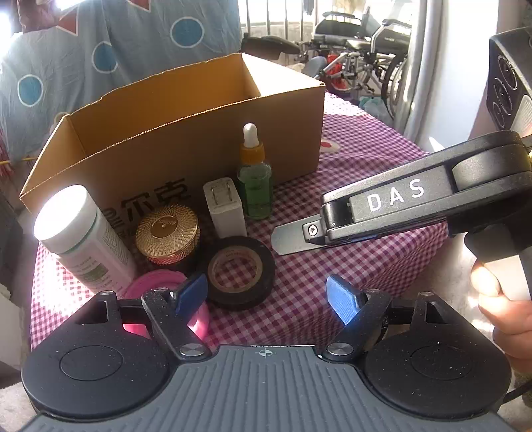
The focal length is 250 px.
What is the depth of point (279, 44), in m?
1.011
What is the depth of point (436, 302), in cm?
7.4
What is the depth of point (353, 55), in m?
0.930
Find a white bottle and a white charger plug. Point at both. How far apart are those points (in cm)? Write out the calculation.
White bottle: at (80, 239), depth ~ 12.4 cm
White charger plug: at (226, 209), depth ~ 19.4 cm
Gap in the image plane ~ 8.8 cm
Depth gap = 19.4 - 12.4 = 7.0 cm
Distance = sqrt(gap in the image plane**2 + depth gap**2) = sqrt(8.8**2 + 7.0**2) = 11.2 cm
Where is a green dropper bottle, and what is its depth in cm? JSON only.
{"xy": [254, 189], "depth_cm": 21.7}
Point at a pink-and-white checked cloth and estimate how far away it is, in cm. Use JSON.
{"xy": [349, 266], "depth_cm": 20.5}
